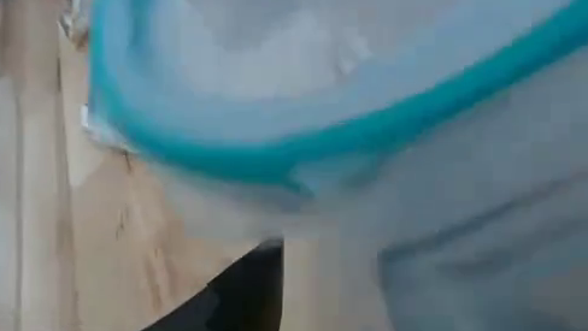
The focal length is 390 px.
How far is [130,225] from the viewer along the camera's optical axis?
194 millimetres

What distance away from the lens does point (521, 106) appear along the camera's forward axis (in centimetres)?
12.6

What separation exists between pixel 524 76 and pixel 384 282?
0.082 metres

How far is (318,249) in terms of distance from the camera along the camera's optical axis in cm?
13.9

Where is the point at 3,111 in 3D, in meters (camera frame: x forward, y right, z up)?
(0.338, -0.250, 0.046)

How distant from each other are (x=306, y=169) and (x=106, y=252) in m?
0.114

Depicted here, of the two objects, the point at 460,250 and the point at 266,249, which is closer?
the point at 266,249

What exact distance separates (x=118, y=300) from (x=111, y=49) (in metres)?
0.145

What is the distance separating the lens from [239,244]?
0.516ft

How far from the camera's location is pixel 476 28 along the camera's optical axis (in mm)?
146

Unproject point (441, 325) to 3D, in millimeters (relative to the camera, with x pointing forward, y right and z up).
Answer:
(69, 27, -29)

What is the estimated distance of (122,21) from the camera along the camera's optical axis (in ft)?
0.794

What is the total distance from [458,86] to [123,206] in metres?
0.168

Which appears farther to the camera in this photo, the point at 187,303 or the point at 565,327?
the point at 565,327

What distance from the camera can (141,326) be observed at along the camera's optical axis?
163 millimetres

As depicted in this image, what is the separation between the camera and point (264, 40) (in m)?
0.205

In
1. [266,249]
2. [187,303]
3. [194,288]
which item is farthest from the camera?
[194,288]

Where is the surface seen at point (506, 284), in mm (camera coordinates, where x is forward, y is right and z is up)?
(106, 59, -33)

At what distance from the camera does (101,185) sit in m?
0.221

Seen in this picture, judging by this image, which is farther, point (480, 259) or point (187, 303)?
point (480, 259)

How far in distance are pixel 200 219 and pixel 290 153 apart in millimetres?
51

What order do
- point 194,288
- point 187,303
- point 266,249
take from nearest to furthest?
point 187,303
point 266,249
point 194,288

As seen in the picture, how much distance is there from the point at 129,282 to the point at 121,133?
8.1 centimetres
